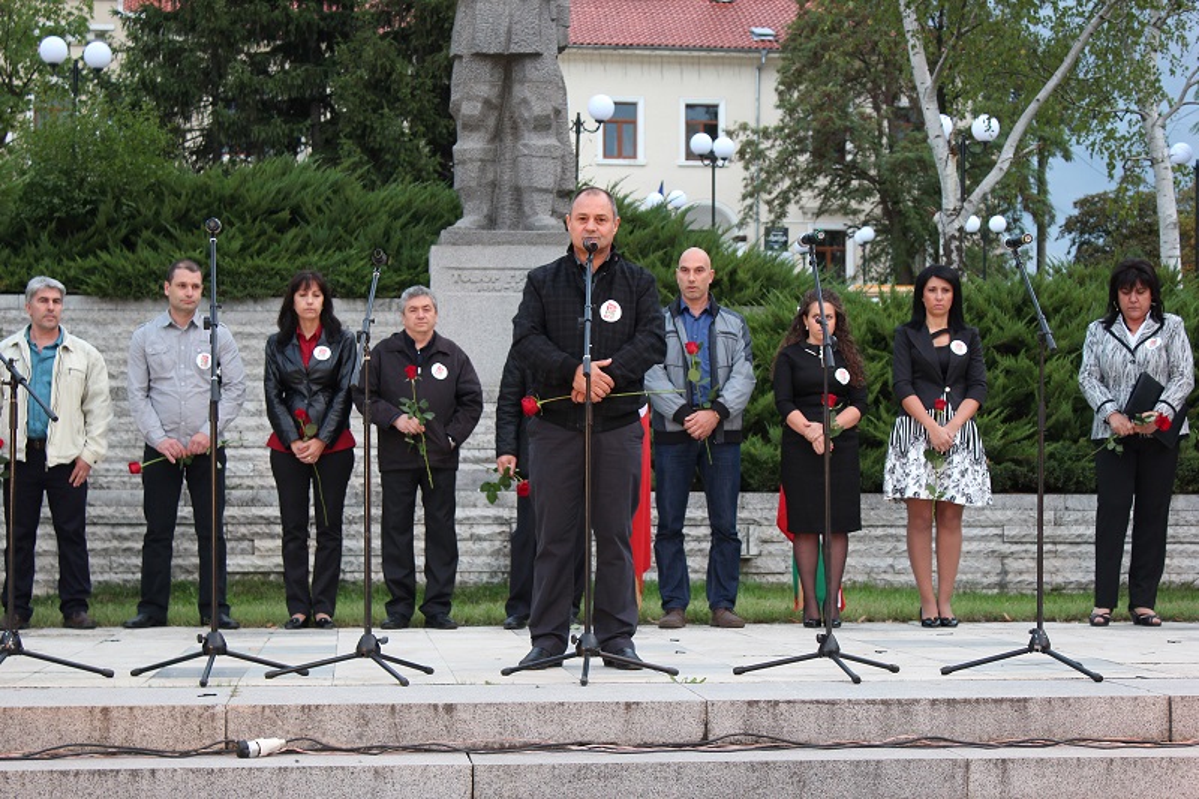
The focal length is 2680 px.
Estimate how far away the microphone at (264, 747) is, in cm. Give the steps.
Opposite edges: (236, 749), (286, 744)
True span parallel to the image plane: about 17.4 cm
Span in pixels = sqrt((286 - 236)^2 + (749 - 744)^2) = 50 px
Depth = focal length * true span / span in pixels = 2680 * 17.4 / 50 = 932.6 cm
